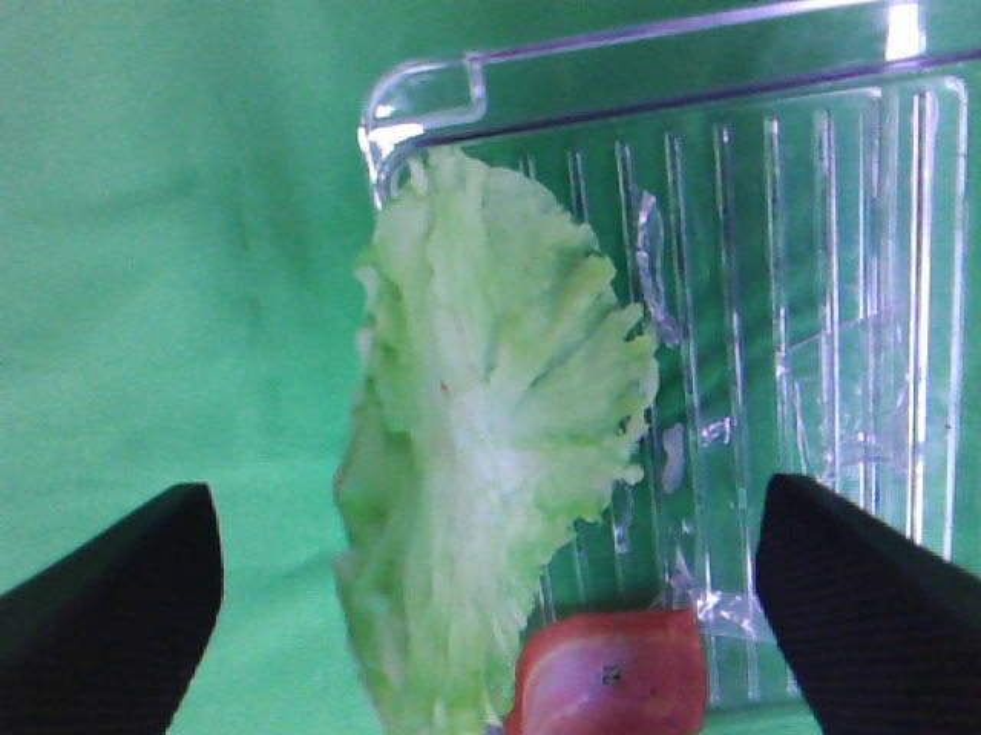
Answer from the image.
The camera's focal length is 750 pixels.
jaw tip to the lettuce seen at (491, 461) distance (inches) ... 2.0
